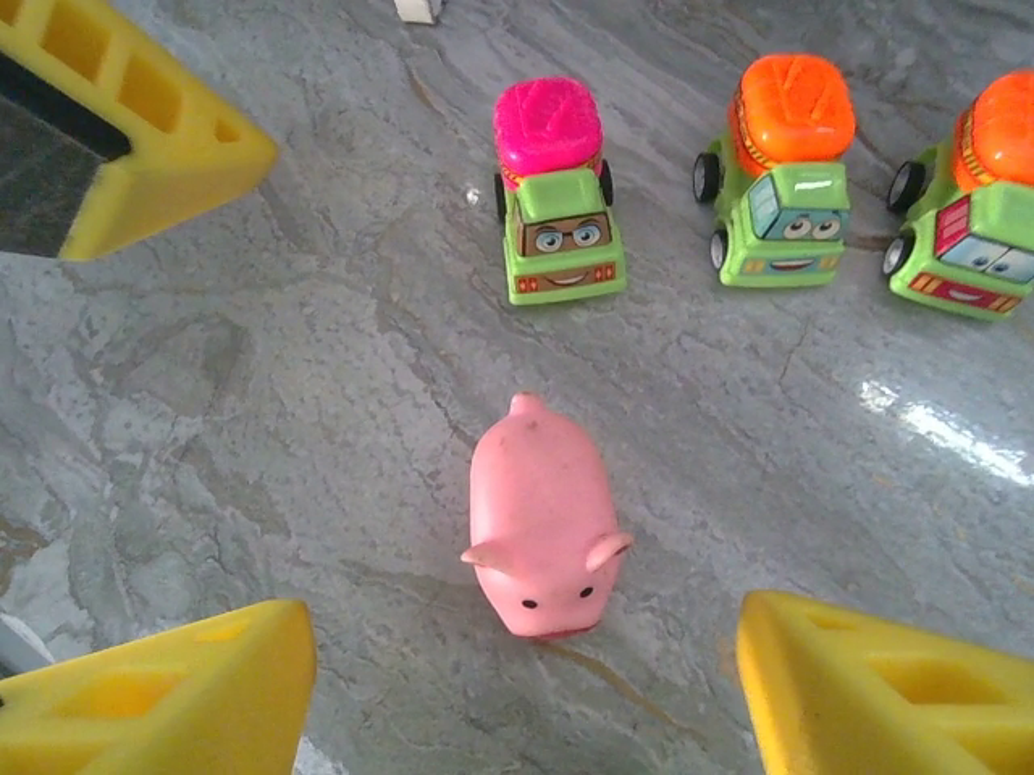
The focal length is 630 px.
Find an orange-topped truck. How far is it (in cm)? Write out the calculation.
Location: (773, 176)
Edge pixels: (765, 286), (779, 54)
Apparent size = √((779 − 765)² + (286 − 54)²) = 232 px
True size ≈ 5.5 cm
Distance from the camera = focal length × true size / apparent size = 630 × 5.5 / 232 = 14.9 cm
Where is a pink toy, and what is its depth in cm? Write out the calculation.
Location: (546, 120)
Edge pixels: (495, 138), (600, 120)
Apparent size = √((600 − 495)² + (138 − 120)²) = 107 px
True size ≈ 2.5 cm
Distance from the camera = focal length × true size / apparent size = 630 × 2.5 / 107 = 14.7 cm
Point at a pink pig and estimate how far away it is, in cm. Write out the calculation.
Location: (546, 541)
Edge pixels: (497, 421), (580, 632)
Apparent size = √((580 − 497)² + (632 − 421)²) = 227 px
True size ≈ 4.6 cm
Distance from the camera = focal length × true size / apparent size = 630 × 4.6 / 227 = 12.8 cm
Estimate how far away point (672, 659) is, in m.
0.135
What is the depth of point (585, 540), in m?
0.122
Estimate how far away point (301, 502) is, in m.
0.152
